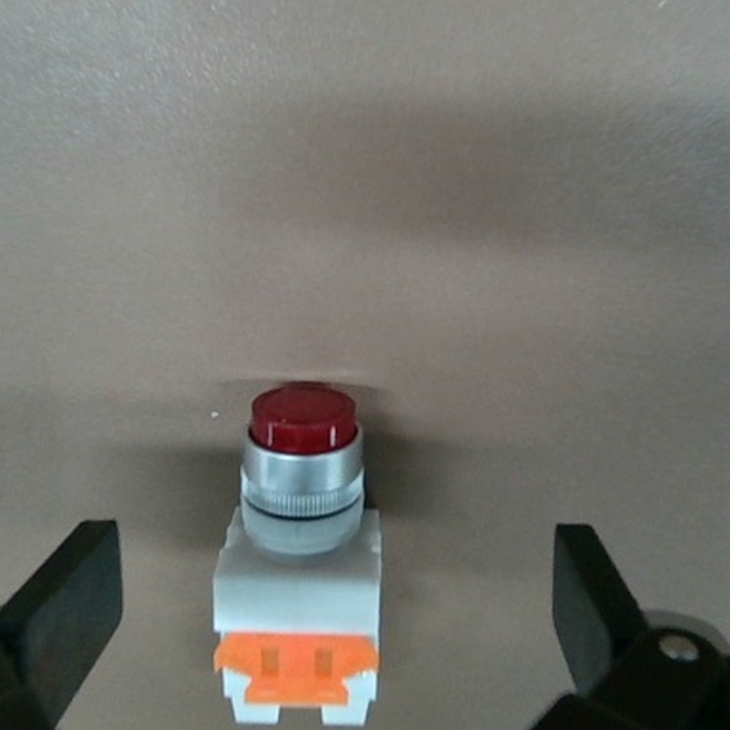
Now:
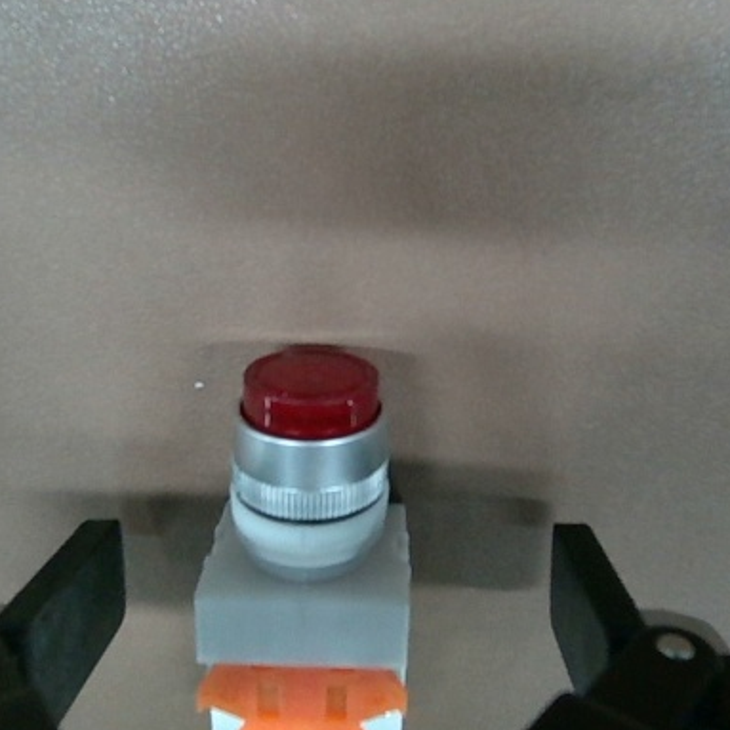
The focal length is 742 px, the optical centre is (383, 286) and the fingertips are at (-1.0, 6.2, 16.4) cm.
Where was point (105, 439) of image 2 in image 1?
[141, 456]
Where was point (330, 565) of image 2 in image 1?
[319, 552]
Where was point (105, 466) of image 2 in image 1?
[140, 477]
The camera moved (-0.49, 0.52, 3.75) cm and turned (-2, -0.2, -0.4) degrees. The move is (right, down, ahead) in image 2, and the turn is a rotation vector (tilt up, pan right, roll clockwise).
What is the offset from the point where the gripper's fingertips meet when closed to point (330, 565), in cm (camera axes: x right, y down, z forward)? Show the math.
Match in image 1: (319, 552)
Lens distortion: small
With the camera's turn undone = (319, 552) rotated by (2, 0.2, 0.4) degrees = (321, 523)
Shift in y = 523 − 565 = -42 px
Pixels from centre = 523 − 286 = 237 px
Depth = (focal length × move down − pixels from centre × move ahead) / shift = (742 × 0.52 − 237 × 3.75) / (-42) = (385.84 − 888.75) / (-42) = -502.91 / (-42) = 12.0 cm
Right of the camera = (x − centre x) × depth / focal length = (330 − 383) × 12.0 / 742 = -0.9 cm
Down from the camera = (y − centre y) × depth / focal length = (565 − 286) × 12.0 / 742 = 4.5 cm
From the fingertips = (right, down, depth) − fingertips = (-0.9, 4.5, 12.0) − (-1.0, 6.2, 16.4) = (0.1, -1.7, -4.4) cm
Would closing now pinch that exact spot? no
